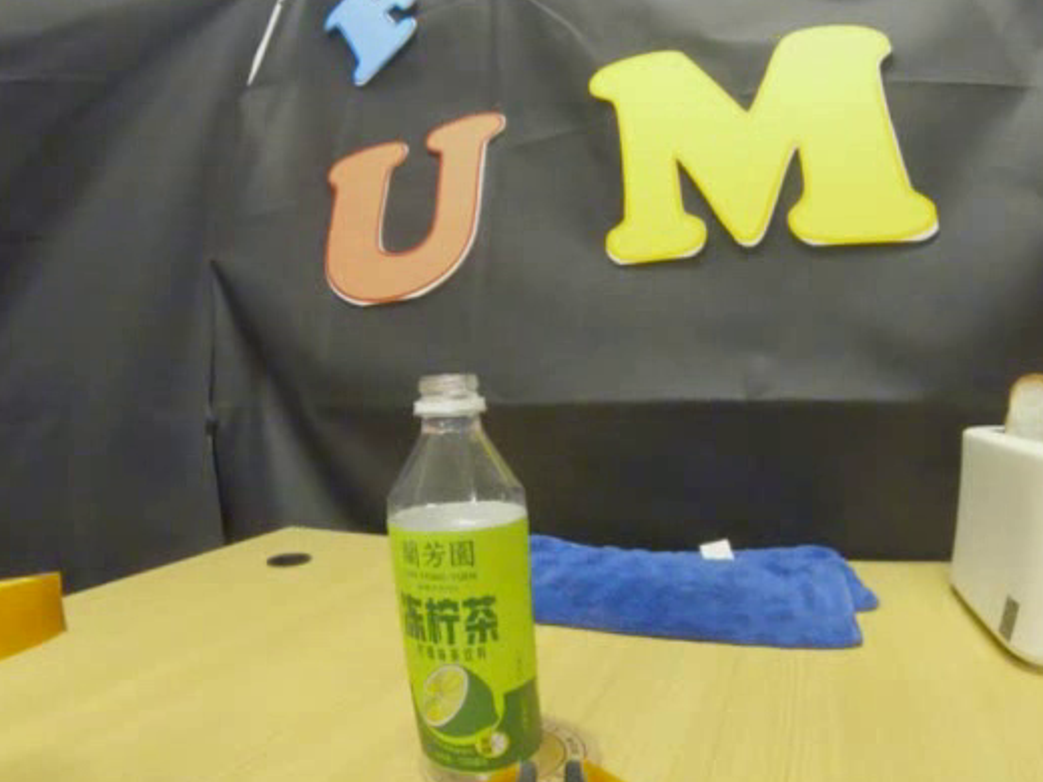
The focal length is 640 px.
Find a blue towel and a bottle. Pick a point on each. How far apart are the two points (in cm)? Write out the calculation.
Blue towel: at (773, 598), depth ≈ 51.0 cm
Bottle: at (452, 504), depth ≈ 24.6 cm
Gap across the image ≈ 23.9 cm
Depth gap = 51.0 - 24.6 = 26.4 cm
Straight-line distance = √(gap across the image² + depth gap²) = √(23.9² + 26.4²) = 35.6 cm
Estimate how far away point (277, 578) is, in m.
0.653
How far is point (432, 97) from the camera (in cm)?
79.6
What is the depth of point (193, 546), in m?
0.992
